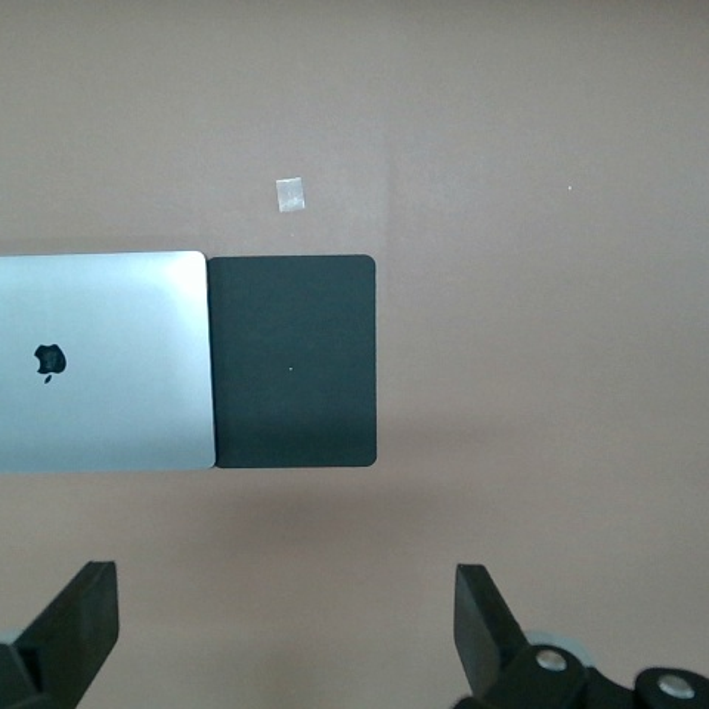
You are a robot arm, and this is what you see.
Hey, is the laptop @ <50, 361> within 31 inches of your fingertips right now? Return a boolean. Answer: True
